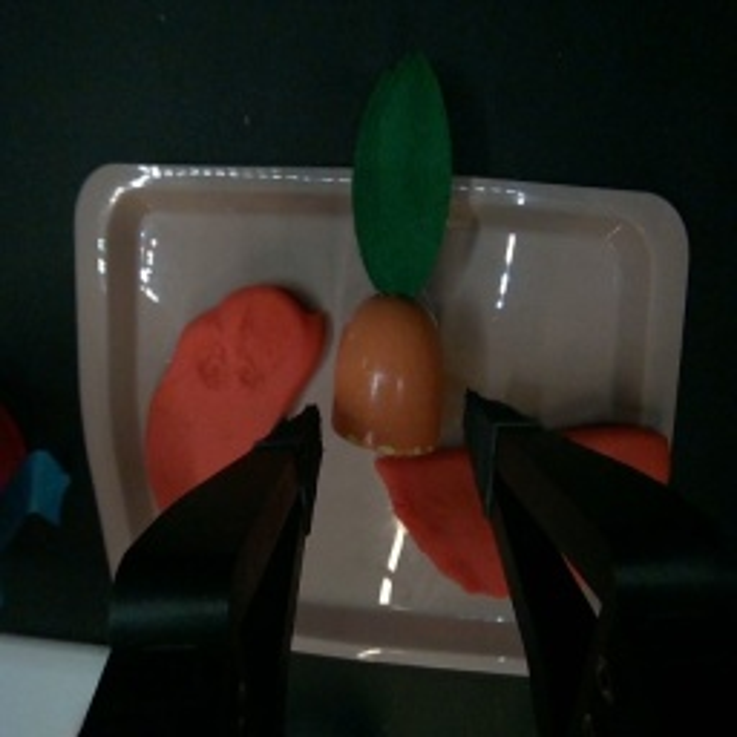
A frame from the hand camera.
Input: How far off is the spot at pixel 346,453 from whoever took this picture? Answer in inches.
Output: Its depth is about 8.6 in.
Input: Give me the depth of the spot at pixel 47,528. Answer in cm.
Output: I'd estimate 24.2 cm.
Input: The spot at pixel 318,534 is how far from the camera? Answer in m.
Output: I'd estimate 0.230 m.
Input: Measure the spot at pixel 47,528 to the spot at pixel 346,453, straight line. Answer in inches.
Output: Roughly 6.6 in in a straight line.
